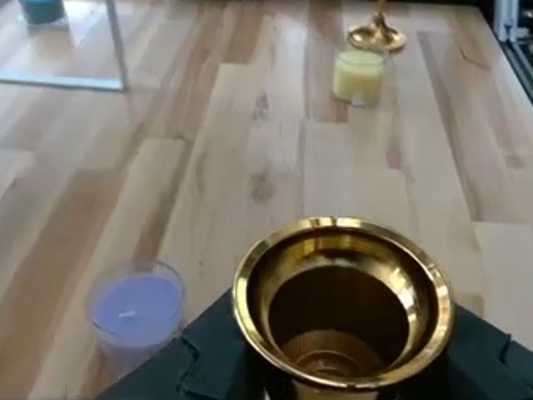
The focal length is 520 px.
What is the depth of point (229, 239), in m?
0.382
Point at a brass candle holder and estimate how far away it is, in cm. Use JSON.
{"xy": [341, 290], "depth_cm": 9.4}
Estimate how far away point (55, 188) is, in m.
0.418
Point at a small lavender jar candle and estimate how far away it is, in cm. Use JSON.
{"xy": [138, 292], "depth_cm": 29.0}
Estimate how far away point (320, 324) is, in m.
0.098
